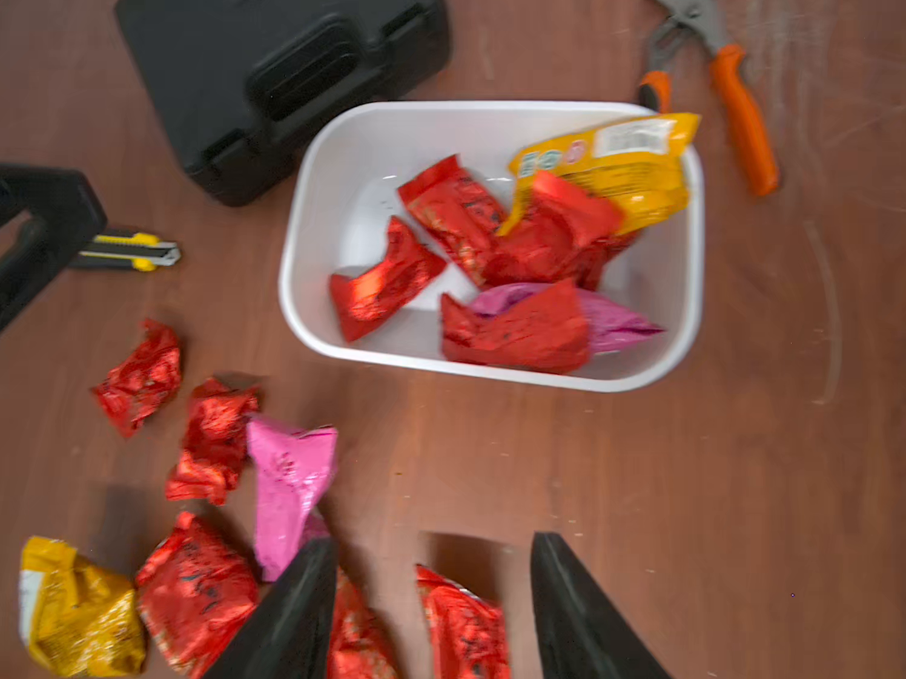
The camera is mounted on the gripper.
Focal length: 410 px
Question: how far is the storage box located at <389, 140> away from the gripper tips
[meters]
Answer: 0.273 m

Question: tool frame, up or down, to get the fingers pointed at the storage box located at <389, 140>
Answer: up

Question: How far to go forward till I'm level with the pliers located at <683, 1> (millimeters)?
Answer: 342 mm

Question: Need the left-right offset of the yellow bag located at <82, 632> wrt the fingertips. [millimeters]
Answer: 228 mm to the left

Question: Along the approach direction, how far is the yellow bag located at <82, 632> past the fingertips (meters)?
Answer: 0.088 m

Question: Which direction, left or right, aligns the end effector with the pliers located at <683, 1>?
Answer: right

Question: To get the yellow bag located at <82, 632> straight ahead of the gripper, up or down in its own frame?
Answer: down

